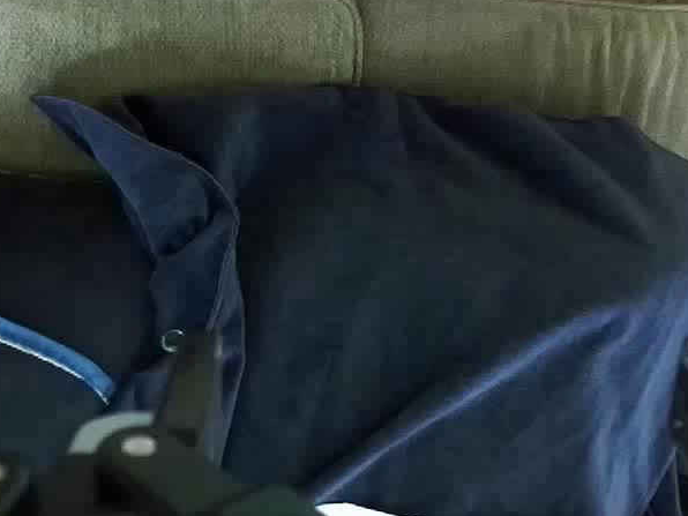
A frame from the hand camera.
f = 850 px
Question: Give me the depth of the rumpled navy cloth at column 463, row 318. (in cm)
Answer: 64.8

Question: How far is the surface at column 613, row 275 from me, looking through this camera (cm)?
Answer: 66.5

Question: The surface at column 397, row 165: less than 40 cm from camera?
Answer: no

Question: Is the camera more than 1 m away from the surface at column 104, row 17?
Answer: no

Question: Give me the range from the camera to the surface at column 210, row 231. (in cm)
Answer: 61.4

